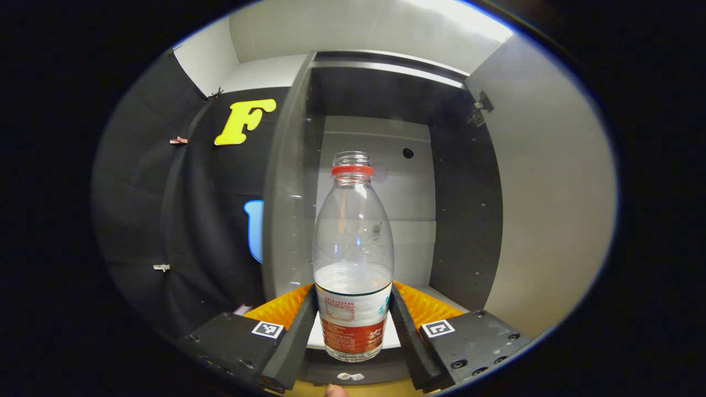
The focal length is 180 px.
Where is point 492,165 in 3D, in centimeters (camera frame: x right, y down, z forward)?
(26.6, -7.5, 25.0)

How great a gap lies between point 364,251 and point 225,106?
1.101 meters

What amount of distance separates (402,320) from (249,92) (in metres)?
1.165

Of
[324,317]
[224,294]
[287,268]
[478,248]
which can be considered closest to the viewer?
[324,317]

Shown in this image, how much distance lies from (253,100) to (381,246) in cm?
103.2

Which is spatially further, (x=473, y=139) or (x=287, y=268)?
(x=473, y=139)

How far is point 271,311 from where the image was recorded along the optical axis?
0.085 metres

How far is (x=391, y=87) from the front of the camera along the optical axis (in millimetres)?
323

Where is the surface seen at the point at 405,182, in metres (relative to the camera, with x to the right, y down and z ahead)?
(0.160, -0.060, 0.504)

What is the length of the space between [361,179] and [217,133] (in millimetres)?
934

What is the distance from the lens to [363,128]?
0.524 m

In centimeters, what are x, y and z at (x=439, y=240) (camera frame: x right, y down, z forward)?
(25.1, 13.2, 44.6)

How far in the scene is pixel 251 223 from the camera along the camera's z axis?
1.991ft

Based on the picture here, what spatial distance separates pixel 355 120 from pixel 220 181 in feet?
2.048

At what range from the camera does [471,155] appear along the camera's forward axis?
0.318 m

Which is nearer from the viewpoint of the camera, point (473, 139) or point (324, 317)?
point (324, 317)

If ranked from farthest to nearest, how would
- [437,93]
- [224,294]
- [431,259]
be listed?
[224,294] > [431,259] > [437,93]

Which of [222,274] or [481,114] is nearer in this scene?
[481,114]

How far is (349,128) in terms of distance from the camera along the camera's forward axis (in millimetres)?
521

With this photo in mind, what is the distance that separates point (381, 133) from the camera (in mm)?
525

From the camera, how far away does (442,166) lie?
46.1 cm

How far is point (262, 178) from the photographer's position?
0.647m

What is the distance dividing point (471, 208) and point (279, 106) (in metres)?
0.924
